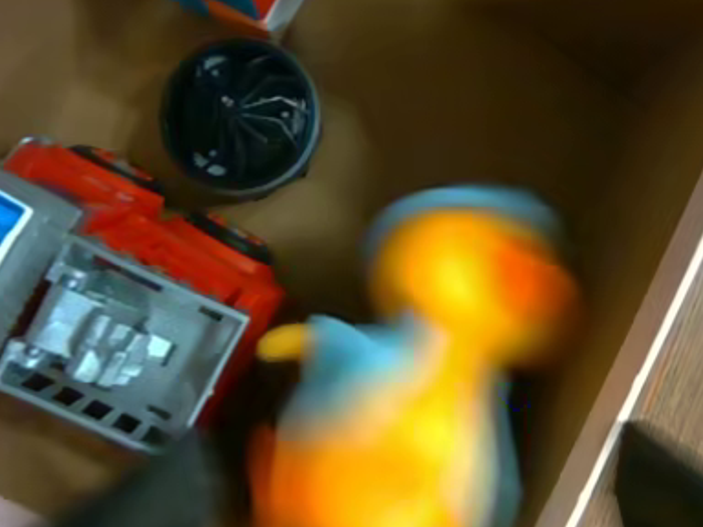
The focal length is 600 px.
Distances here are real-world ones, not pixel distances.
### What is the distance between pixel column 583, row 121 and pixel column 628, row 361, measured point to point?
0.125 m

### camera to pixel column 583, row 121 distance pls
0.212 m

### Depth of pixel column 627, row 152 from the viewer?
0.195 m

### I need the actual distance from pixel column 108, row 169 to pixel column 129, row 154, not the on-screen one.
0.029 m

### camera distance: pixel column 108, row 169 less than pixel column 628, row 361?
No

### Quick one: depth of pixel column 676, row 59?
0.173 m

